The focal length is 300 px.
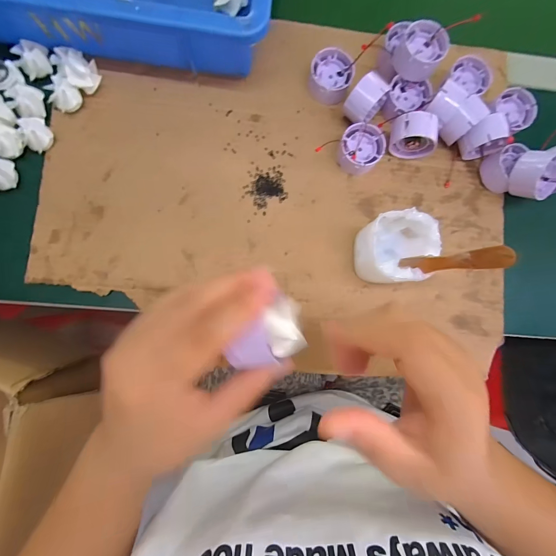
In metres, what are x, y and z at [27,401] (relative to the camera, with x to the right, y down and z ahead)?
(-0.252, 0.125, 0.309)

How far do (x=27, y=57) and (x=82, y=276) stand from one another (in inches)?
8.91

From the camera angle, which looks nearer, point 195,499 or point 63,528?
point 63,528

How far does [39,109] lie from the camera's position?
0.31 metres

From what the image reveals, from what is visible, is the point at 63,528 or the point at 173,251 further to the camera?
the point at 173,251

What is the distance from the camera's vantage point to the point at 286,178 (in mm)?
332

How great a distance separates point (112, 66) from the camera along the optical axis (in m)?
0.33

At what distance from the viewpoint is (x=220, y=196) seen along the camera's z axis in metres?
0.33

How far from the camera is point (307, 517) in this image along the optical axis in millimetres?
229

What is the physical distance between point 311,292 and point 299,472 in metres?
0.17

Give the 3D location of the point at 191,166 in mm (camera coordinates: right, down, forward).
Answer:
(-93, -120, 326)

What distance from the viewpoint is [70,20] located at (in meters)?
0.28

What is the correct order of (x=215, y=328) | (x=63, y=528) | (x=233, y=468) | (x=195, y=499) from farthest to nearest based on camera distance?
(x=233, y=468) > (x=195, y=499) > (x=63, y=528) > (x=215, y=328)

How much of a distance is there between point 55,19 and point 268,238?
0.28 metres

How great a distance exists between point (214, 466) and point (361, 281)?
241mm

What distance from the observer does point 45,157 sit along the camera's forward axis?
318 mm

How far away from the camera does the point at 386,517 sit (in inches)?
8.81

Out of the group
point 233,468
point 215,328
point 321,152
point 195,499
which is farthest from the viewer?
point 321,152

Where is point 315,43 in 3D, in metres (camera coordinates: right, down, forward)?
(0.042, -0.264, 0.337)

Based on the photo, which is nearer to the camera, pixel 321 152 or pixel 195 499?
pixel 195 499

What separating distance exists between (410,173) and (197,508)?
15.46 inches

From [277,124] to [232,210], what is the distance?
4.32 inches

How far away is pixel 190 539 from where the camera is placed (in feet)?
0.76
